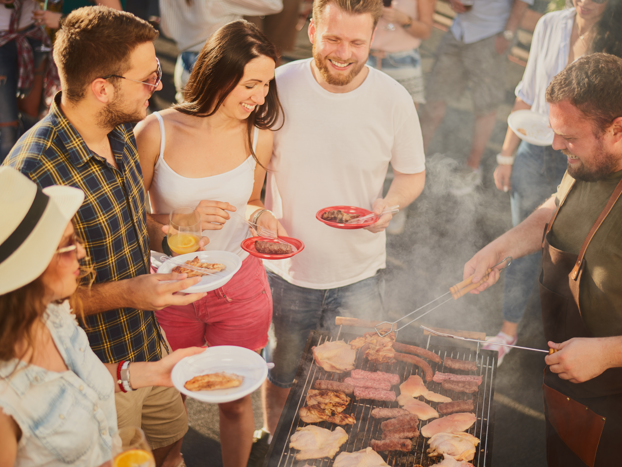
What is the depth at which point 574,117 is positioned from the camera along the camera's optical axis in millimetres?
2764

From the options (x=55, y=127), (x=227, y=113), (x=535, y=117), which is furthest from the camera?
(x=535, y=117)

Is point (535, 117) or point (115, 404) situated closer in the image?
point (115, 404)

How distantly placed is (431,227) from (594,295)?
3.41m

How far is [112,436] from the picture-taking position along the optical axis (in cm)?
222

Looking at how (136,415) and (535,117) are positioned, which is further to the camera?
(535,117)

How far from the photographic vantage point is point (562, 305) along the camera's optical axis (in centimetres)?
296

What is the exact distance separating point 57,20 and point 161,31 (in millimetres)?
6239

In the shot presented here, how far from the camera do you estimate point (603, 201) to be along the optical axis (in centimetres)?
280

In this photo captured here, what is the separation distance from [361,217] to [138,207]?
4.50 ft

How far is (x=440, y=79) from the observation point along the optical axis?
7014 millimetres

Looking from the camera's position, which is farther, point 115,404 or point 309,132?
point 309,132

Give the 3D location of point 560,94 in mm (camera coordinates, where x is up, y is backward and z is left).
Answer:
(739, -2820, -1327)

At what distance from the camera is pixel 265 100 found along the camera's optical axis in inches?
131

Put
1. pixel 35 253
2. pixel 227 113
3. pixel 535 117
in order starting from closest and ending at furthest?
1. pixel 35 253
2. pixel 227 113
3. pixel 535 117

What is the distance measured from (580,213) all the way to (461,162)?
4579mm

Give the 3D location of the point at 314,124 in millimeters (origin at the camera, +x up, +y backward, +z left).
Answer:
(704, -3407, -21)

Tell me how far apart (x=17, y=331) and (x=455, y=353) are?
8.26ft

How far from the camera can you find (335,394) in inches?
117

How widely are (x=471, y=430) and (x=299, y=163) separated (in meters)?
1.88

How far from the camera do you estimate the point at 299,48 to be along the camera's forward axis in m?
11.4

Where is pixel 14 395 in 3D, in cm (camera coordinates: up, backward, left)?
(-56, -180, 102)

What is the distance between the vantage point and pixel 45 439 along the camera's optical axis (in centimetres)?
188
